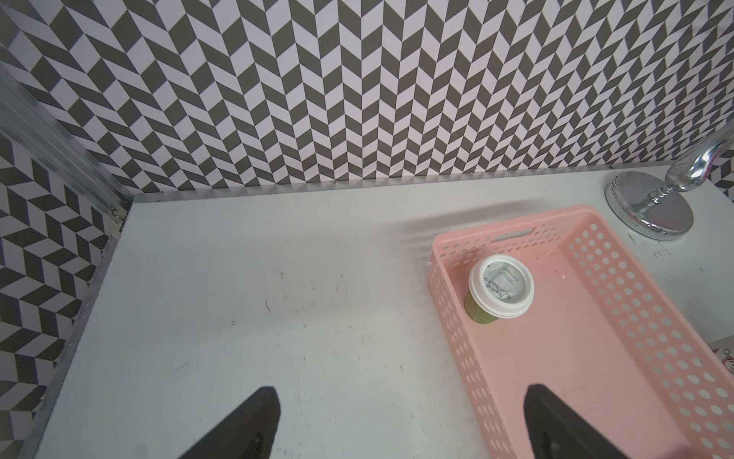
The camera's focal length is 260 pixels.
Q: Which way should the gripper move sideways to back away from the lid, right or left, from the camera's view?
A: left
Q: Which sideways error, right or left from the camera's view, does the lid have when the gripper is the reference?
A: right
